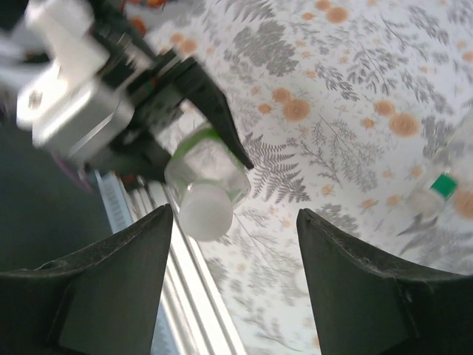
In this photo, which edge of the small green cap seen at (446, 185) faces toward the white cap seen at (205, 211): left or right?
Left.
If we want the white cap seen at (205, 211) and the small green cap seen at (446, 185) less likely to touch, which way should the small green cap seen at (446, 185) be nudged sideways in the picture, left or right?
Right.
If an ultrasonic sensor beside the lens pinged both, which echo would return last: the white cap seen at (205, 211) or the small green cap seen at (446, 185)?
The small green cap.
